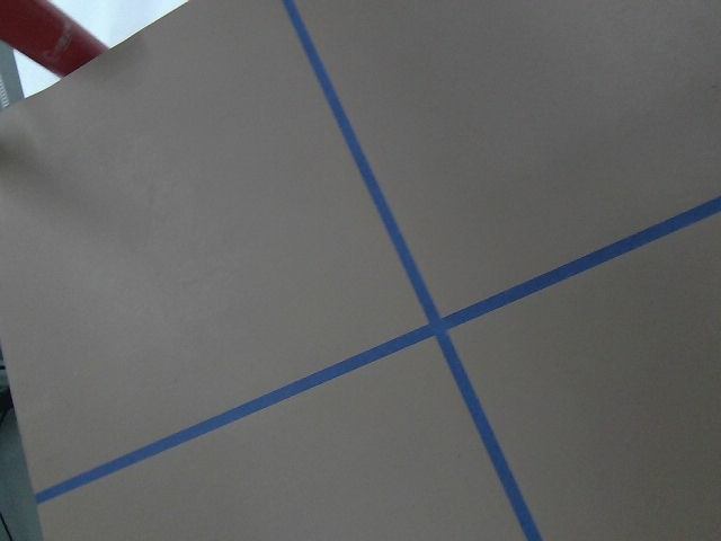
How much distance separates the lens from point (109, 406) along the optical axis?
1.518 ft

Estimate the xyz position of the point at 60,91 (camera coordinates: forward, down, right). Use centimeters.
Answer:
(55.3, -19.3, -31.9)

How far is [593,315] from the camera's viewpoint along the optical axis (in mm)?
377

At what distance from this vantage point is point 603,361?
0.370 m

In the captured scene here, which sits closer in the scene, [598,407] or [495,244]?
[598,407]

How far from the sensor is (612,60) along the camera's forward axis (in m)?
0.411

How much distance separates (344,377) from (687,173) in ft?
0.975

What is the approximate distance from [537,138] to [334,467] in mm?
302

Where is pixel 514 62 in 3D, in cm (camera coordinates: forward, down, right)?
(43.2, -17.4, 12.6)

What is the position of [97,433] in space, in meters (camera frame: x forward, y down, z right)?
(0.461, 0.141, -0.232)

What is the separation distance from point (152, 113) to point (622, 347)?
467mm

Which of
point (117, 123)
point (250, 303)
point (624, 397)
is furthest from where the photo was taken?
point (117, 123)

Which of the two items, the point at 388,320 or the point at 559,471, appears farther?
the point at 388,320

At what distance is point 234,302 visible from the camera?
0.452 meters

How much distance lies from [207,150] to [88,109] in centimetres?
15.4

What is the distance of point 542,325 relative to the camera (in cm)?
38.5

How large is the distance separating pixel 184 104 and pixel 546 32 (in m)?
0.336

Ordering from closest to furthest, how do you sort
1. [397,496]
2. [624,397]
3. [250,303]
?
[624,397], [397,496], [250,303]

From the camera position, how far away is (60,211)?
52.1cm

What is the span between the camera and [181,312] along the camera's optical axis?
1.519ft

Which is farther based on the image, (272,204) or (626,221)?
(272,204)

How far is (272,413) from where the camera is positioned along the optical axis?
42.4 cm

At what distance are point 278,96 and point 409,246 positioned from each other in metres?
0.192
